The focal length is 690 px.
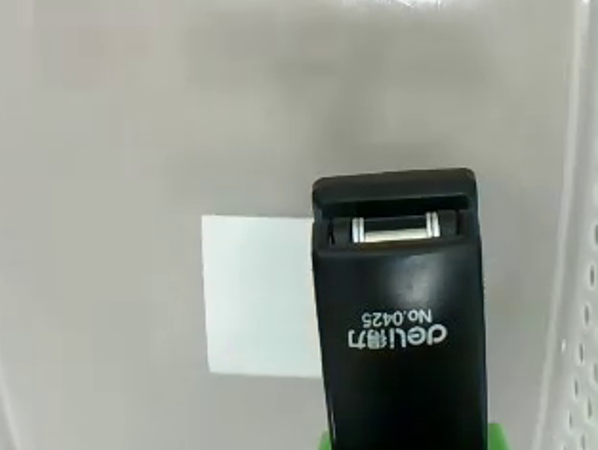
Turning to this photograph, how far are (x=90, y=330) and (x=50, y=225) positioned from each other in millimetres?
36

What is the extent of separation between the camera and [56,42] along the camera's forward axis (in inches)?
7.36

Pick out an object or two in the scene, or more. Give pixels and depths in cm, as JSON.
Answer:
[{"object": "small black oblong stapler", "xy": [400, 414], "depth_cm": 11.2}]

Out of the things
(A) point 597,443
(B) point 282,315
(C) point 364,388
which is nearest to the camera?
(C) point 364,388

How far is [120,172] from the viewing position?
19.6 centimetres

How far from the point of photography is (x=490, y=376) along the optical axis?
20.4 centimetres

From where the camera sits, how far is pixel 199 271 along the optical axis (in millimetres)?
203

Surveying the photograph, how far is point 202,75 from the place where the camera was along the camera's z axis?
18.6 centimetres

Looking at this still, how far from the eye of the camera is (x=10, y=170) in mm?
199

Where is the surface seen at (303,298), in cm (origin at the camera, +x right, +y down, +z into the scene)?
(0.1, 2.2, 20.2)

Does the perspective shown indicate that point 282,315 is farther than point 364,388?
Yes

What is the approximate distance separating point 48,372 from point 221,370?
6.1 cm

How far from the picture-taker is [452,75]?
180 mm

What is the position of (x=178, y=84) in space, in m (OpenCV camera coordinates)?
(-0.034, -0.039, 0.187)

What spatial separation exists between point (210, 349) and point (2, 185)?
0.083 meters

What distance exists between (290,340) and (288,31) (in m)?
0.091

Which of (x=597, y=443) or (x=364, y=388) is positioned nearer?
(x=364, y=388)

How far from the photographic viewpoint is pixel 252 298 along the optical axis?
0.668ft
